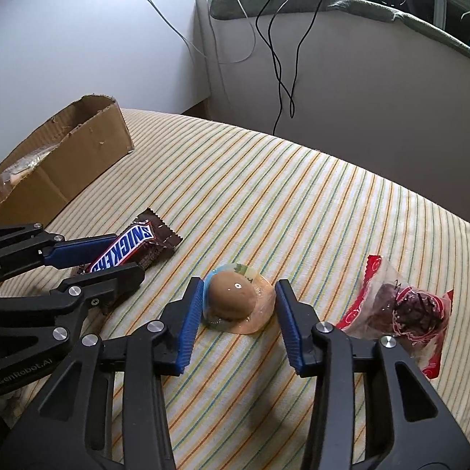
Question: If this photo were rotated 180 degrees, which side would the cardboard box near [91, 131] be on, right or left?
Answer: Right

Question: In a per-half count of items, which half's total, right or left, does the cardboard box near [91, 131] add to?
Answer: Left

